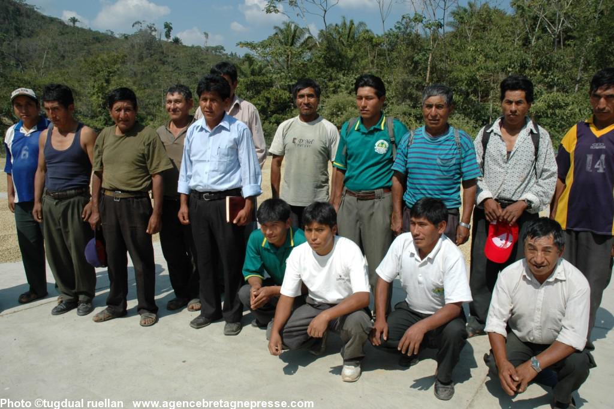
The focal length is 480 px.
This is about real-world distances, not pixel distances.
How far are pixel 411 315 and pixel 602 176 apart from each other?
1.55 meters

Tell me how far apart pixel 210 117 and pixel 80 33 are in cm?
8120

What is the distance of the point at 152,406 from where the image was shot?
2.61 m

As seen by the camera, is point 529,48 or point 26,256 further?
point 529,48

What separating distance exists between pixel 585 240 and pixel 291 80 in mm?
24636

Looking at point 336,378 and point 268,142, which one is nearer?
point 336,378

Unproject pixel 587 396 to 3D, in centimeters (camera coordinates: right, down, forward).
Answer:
(157, 107, 267)

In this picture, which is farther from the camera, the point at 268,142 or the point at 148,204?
the point at 268,142

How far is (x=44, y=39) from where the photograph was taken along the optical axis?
52812 mm

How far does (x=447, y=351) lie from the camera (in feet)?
8.70

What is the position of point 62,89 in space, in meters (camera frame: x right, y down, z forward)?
(-1.93, -0.90, 3.77)

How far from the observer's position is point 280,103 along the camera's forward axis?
2656cm

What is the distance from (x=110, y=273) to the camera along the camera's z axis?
3793mm

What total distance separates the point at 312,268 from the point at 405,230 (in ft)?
2.59

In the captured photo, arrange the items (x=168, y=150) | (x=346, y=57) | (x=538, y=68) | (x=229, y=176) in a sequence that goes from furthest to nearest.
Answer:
(x=346, y=57) → (x=538, y=68) → (x=168, y=150) → (x=229, y=176)

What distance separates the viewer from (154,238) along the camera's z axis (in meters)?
6.59

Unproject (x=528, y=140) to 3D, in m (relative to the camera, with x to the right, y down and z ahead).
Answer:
(1.49, -0.43, 3.21)

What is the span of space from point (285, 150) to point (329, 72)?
23.2m

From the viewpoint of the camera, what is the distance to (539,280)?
263 centimetres

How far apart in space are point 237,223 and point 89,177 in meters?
1.43

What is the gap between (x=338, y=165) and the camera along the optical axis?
3670mm

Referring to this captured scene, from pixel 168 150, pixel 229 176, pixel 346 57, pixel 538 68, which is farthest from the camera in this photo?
pixel 346 57

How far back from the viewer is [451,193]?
327cm
